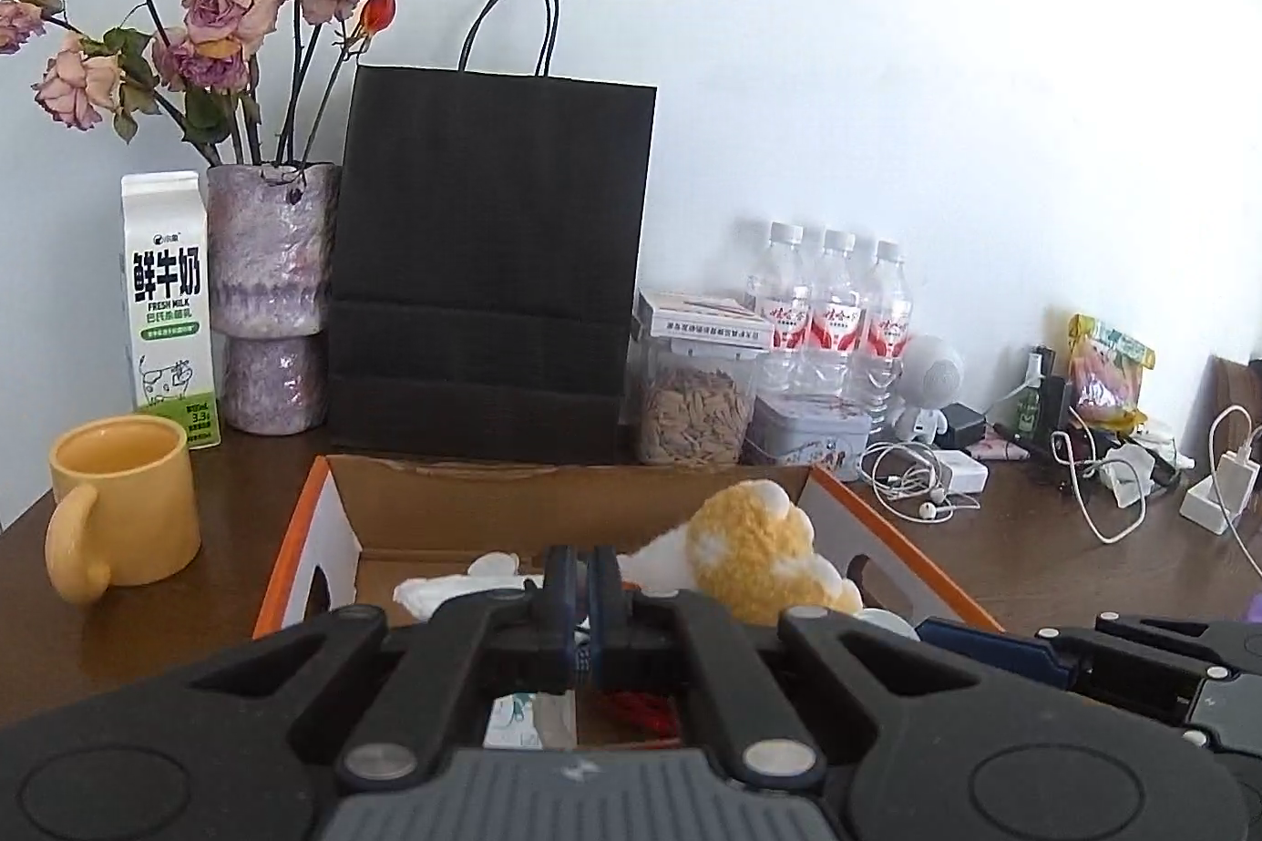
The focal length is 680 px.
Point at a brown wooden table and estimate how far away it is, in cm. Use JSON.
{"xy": [132, 635], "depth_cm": 29.7}
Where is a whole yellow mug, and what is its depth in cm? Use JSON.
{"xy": [123, 507], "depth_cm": 31.9}
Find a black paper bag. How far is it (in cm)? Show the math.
Location: (487, 261)
Endpoints: (338, 200), (640, 233)
Size in pixels = √((640 - 338)² + (233 - 200)²) = 304 px
Physical size ≈ 25.1 cm
Distance = focal length · physical size / size in pixels = 680 · 25.1 / 304 = 56.1 cm
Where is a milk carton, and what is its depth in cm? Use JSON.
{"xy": [169, 307], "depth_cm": 47.3}
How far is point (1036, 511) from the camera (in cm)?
57.9
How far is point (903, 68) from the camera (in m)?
0.627
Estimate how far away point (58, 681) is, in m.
0.248
